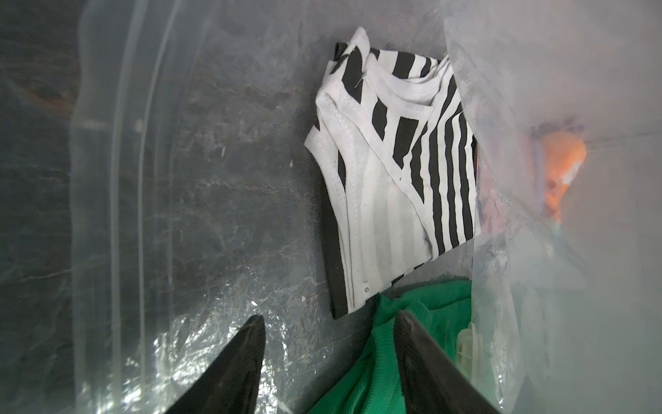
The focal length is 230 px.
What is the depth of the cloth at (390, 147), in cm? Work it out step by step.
Actual size ~ 17.4 cm
Edge pixels: (374, 49), (411, 270)
Size in the image = sqrt((411 - 374)**2 + (270 - 49)**2) = 224 px
Distance from the camera = focal length * actual size / size in the image = 230 * 17.4 / 224 = 17.9 cm
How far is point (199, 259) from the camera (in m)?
0.108
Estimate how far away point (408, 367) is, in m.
0.088
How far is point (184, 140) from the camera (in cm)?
10.6
